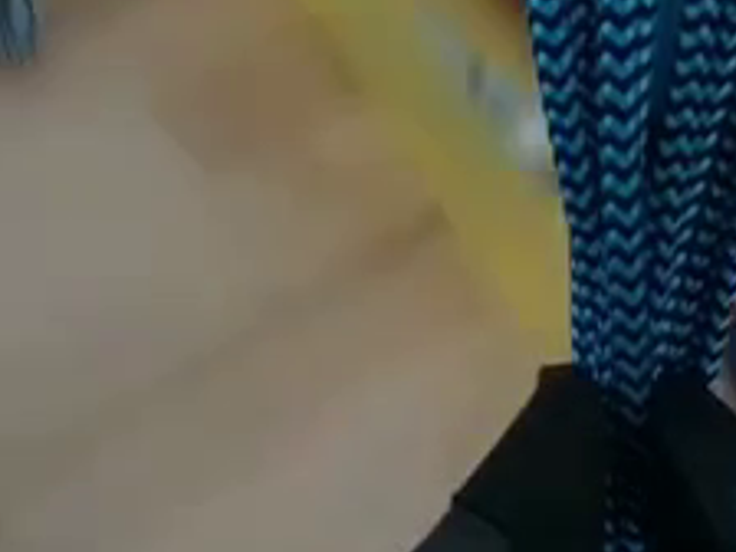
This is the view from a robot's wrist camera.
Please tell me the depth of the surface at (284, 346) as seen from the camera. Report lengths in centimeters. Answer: 36 cm
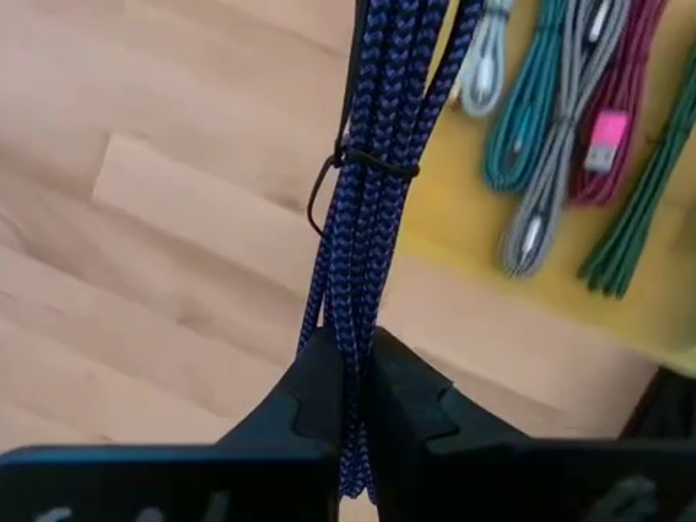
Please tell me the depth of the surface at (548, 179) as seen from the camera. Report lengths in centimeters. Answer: 26 cm
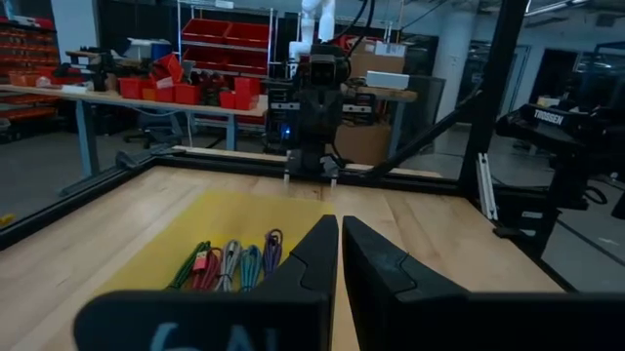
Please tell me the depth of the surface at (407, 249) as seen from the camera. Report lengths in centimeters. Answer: 49 cm
